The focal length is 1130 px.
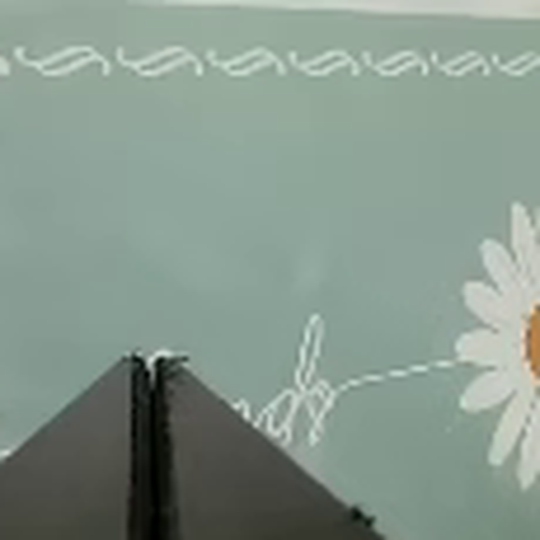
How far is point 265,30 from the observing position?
385mm

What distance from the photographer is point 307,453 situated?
40.2 centimetres

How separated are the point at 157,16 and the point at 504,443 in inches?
8.99

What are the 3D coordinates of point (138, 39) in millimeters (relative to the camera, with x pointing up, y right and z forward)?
(73, -41, 353)

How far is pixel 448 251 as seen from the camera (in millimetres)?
445

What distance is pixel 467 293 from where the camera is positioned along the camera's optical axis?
45.2 centimetres

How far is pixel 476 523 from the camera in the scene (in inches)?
18.07

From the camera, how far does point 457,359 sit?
0.449 meters

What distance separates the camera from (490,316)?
0.461m

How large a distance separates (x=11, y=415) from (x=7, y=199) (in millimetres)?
64

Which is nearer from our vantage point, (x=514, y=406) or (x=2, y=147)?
(x=2, y=147)

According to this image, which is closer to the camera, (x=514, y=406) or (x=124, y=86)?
(x=124, y=86)

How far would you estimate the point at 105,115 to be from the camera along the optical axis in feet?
1.135

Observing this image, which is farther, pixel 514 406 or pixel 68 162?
pixel 514 406

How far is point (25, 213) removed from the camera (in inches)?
12.99

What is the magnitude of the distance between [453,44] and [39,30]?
0.588ft

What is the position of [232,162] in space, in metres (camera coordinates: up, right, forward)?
(0.036, -0.013, 0.378)

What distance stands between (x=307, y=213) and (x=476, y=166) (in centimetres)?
9.0

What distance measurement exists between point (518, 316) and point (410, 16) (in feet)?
0.432

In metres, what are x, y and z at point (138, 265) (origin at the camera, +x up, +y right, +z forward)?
(0.001, -0.042, 0.356)

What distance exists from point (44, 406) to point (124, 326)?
36mm
